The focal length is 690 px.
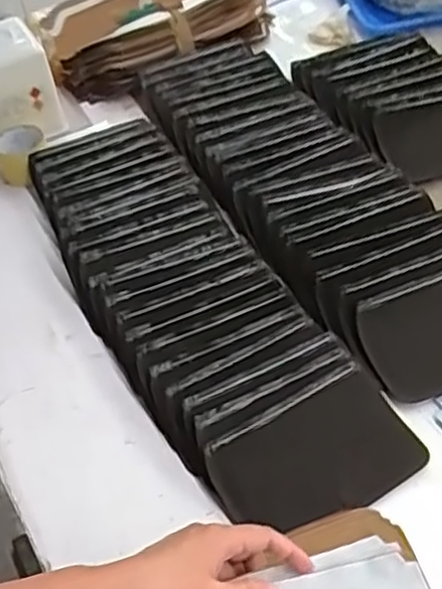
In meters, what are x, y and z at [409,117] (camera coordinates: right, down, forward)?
(0.285, -0.266, 1.087)

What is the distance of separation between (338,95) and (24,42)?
19.70 inches

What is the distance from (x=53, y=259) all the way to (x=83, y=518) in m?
0.386

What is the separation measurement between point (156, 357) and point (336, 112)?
1.690ft

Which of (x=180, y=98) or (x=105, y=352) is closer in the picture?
(x=105, y=352)

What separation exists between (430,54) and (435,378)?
600 millimetres

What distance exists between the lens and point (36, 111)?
1142 mm

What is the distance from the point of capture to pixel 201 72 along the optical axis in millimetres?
1217

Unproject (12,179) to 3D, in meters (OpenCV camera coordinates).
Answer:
(-0.335, -0.182, 1.130)

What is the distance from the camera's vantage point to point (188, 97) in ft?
3.787

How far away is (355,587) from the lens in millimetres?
491

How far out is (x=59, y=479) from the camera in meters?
0.772

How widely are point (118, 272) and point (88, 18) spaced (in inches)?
23.83

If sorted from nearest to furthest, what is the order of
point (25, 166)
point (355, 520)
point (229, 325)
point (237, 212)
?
1. point (355, 520)
2. point (229, 325)
3. point (237, 212)
4. point (25, 166)

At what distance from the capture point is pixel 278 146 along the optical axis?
1066mm

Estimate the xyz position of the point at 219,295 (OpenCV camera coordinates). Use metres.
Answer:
(-0.002, 0.003, 0.889)

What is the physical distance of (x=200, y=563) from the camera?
44.1 centimetres

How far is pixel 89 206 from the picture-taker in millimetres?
1004

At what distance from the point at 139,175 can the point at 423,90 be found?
467mm

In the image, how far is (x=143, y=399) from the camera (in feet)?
2.783

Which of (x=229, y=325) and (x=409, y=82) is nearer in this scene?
(x=229, y=325)

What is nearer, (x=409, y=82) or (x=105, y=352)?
(x=105, y=352)

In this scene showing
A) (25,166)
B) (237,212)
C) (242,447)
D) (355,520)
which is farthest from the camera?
(25,166)
